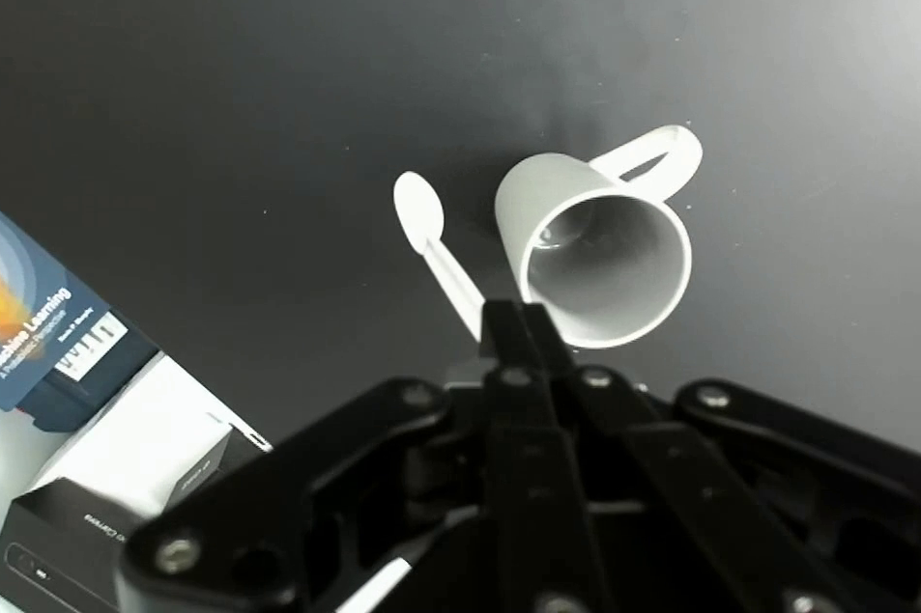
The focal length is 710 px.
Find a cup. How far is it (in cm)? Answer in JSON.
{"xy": [591, 230], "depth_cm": 46.2}
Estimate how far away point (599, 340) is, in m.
0.364
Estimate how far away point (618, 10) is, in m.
0.430
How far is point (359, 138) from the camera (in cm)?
45.3
